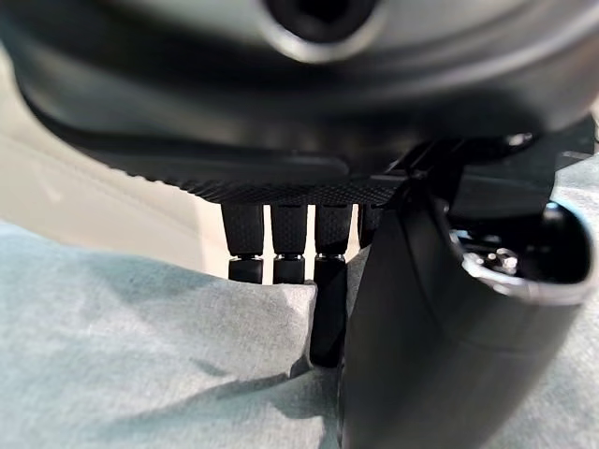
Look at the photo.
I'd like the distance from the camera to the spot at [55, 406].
10.3 centimetres.
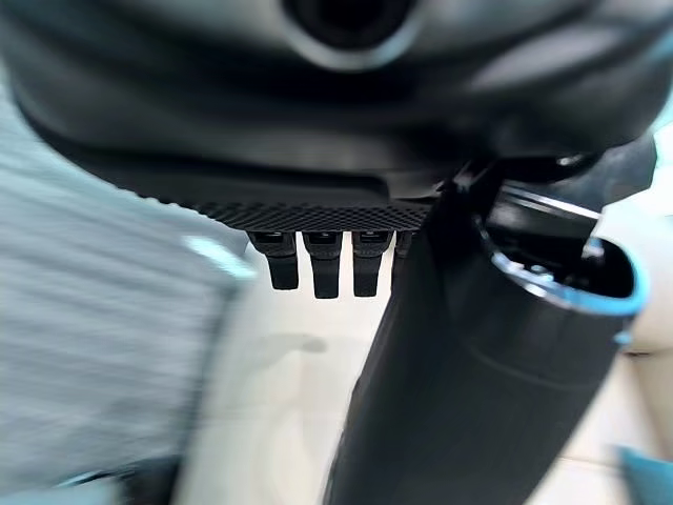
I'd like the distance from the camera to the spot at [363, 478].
8.8 centimetres.
